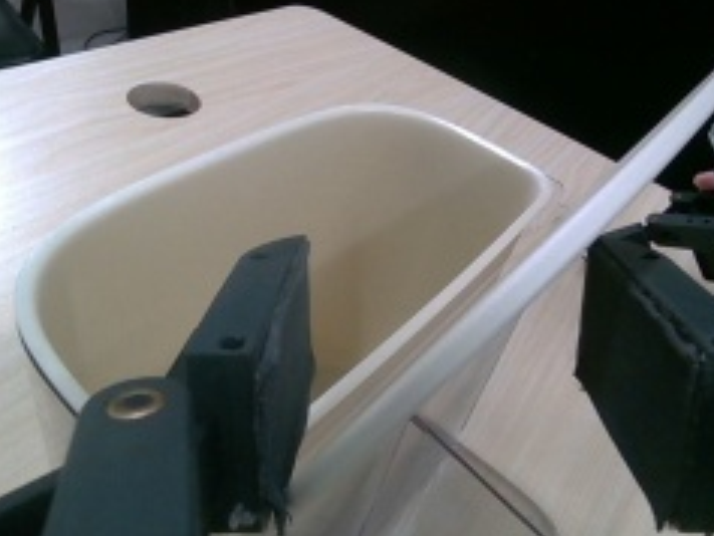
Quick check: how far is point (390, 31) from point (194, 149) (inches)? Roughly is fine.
27 in

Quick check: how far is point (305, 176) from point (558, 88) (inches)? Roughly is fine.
30 in

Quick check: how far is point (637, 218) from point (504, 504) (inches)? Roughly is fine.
11 in

